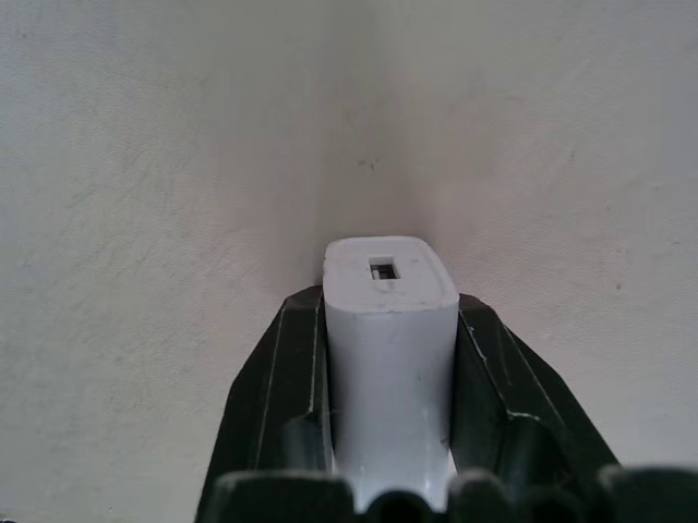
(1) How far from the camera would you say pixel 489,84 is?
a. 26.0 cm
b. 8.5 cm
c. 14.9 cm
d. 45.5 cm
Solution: b
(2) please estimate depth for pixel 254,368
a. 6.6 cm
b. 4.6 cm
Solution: a
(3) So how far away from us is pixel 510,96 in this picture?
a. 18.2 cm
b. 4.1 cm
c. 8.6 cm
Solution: c
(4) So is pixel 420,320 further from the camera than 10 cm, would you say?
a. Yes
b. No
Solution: b
